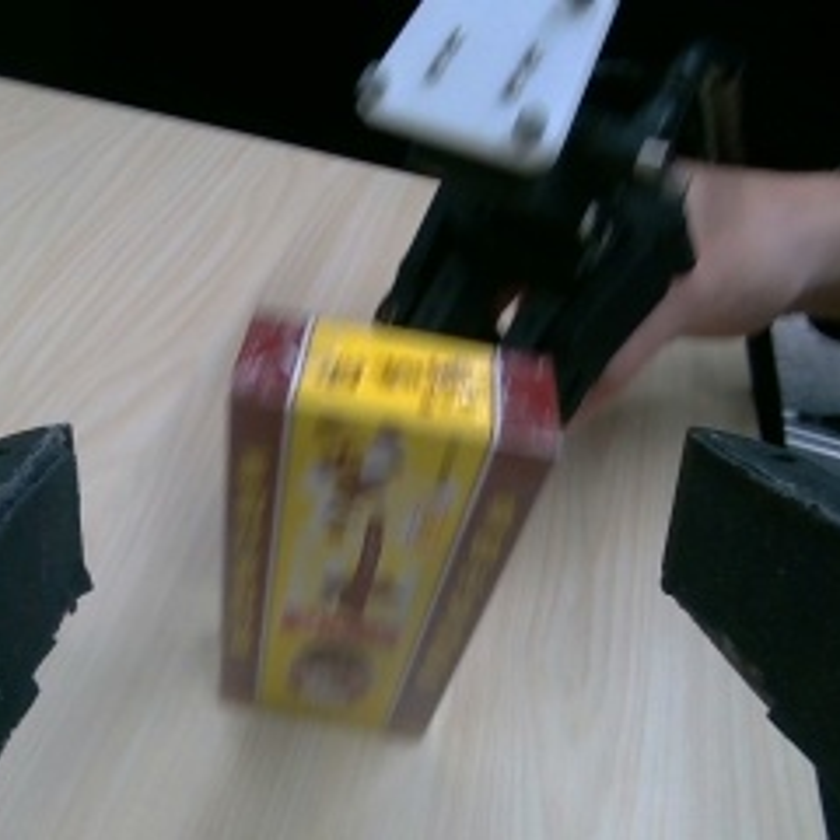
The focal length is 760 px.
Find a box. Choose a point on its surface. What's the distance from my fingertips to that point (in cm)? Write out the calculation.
Where the fingertips would meet: pixel (373, 470), depth ≈ 11.4 cm
Box: pixel (393, 446), depth ≈ 14.2 cm
Ahead = object depth - fingertip depth = 14.2 - 11.4 = 2.8 cm
Right of the fingertips ≈ 0.6 cm
Down from the fingertips ≈ -0.3 cm
Straight-line distance = sqrt(ahead^2 + right^2 + down^2) = sqrt(2.8^2 + 0.6^2 + (-0.3)^2) = 2.9 cm
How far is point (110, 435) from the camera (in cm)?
28.6
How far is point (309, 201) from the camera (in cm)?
42.8
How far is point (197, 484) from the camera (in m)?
0.272
